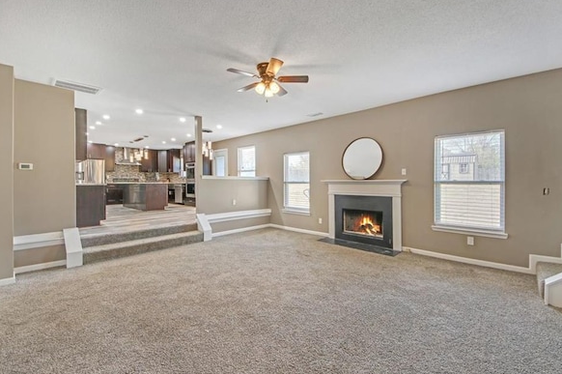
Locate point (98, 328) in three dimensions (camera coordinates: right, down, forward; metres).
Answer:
(-1.53, 1.19, 2.22)

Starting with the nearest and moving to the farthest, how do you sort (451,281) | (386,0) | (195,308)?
(386,0), (195,308), (451,281)

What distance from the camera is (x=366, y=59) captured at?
3.01 meters

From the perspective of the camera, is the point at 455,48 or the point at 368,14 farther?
the point at 455,48

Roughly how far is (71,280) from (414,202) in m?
5.10

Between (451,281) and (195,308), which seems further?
(451,281)

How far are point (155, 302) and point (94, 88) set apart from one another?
338 cm

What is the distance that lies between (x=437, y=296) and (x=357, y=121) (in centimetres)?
353

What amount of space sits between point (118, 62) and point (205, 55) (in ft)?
3.60

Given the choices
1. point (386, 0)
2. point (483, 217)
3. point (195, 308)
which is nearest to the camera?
point (386, 0)

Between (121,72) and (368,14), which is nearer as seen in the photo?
(368,14)

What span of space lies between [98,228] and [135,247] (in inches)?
48.4

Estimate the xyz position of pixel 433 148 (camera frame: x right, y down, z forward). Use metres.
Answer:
(2.50, -0.63, 4.14)

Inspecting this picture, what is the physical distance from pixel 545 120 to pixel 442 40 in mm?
1959

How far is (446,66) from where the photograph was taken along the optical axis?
3127 mm

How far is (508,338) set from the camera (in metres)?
1.94

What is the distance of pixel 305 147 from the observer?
6188mm

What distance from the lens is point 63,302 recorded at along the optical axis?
270 cm

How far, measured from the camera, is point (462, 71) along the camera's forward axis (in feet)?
10.6

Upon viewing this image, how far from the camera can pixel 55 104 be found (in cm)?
400

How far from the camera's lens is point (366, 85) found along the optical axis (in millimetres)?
3809

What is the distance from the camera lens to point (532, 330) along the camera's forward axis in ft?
6.65

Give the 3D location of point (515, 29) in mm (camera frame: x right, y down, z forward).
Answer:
(2201, -1475, 2357)
